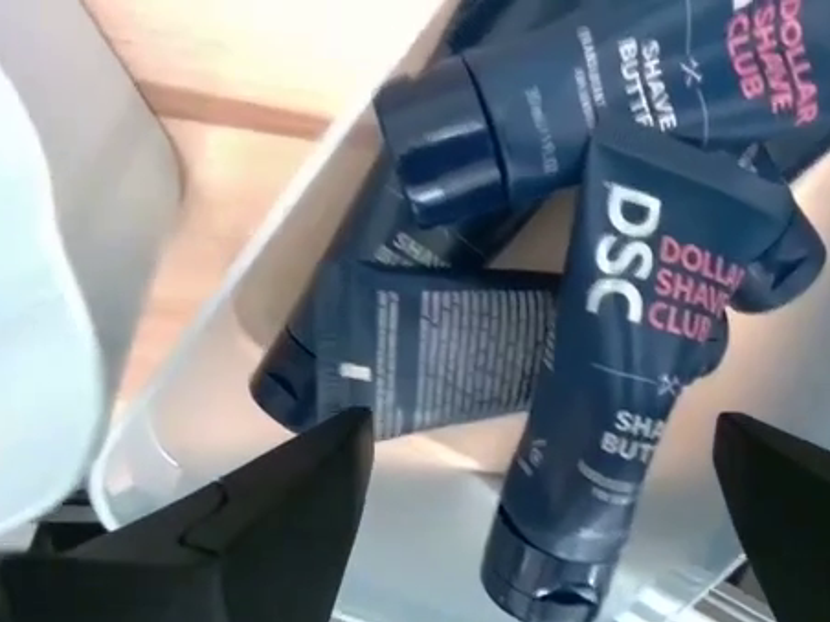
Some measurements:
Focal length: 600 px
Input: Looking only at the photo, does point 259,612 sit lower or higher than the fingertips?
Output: lower
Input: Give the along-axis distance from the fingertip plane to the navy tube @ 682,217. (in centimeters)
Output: 1.1 cm
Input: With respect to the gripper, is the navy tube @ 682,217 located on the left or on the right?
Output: right
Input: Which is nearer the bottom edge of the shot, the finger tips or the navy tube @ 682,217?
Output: the finger tips
